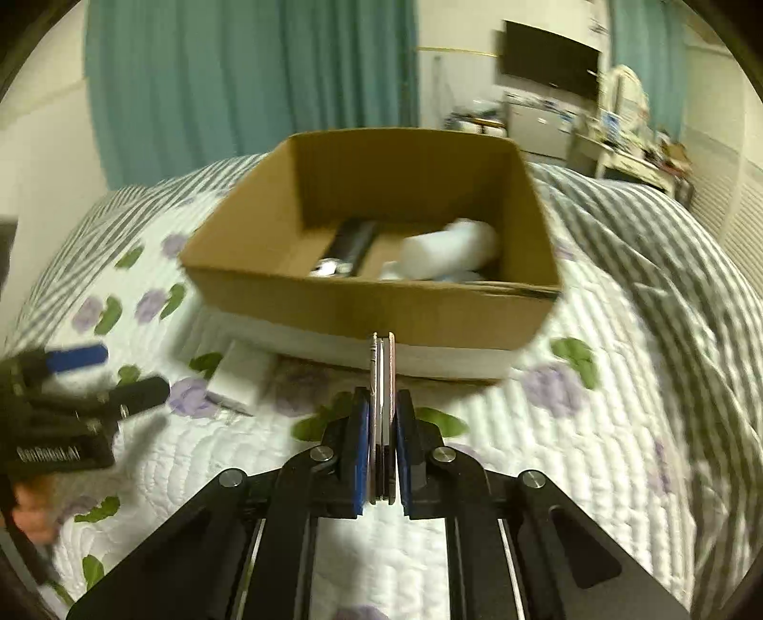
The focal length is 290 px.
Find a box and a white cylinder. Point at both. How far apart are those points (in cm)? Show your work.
Box: at (250, 259), depth ≈ 22.4 cm
White cylinder: at (467, 244), depth ≈ 22.0 cm
Offset across the image ≈ 17.7 cm
Depth offset = 22.4 − 22.0 = 0.4 cm
Total distance = √(offset across the image² + depth offset²) = √(17.7² + 0.4²) = 17.7 cm
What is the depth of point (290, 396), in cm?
19.9
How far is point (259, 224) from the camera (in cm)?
22.9
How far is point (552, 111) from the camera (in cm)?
118.0
